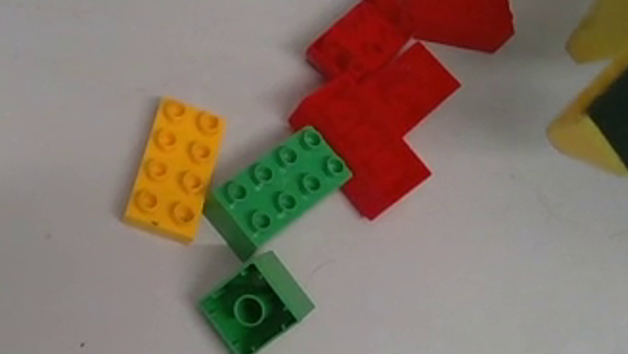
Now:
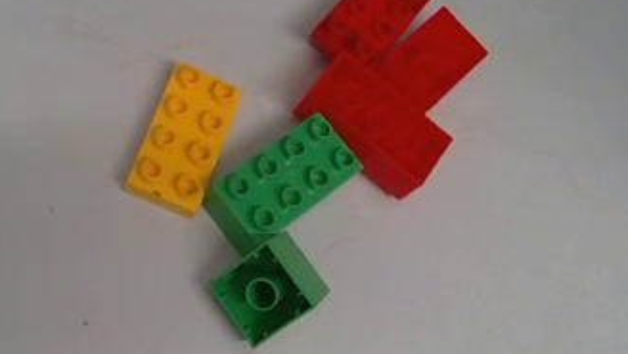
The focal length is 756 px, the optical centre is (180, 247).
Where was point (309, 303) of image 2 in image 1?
[294, 317]
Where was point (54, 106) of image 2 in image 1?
[49, 139]
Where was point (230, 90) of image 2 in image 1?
[215, 121]
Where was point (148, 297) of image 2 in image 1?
[141, 319]
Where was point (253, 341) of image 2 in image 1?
out of view
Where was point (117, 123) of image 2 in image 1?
[109, 154]
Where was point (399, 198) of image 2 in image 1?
[377, 219]
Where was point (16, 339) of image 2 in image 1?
out of view
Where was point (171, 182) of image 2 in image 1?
[167, 211]
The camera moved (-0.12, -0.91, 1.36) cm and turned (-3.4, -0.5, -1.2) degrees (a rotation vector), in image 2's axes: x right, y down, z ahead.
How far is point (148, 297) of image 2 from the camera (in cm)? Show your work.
Same point in image 1: (141, 319)
Lens distortion: small
Corrected for the turn = (141, 319) rotated by (3.4, 0.5, 1.2) degrees = (147, 273)
Shift in y = 273 − 297 = -24 px
Pixels from centre = 273 − 247 = 26 px
Depth = (focal length × move down − pixels from centre × move ahead) ÷ shift = (756 × (-0.91) − 26 × 1.36) ÷ (-24) = (-687.96 − 35.36) ÷ (-24) = -723.32 ÷ (-24) = 30.1 cm
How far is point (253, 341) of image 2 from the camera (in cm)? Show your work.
Same point in image 1: out of view, so can't triangulate
Depth by eye ≈ 29.8 cm
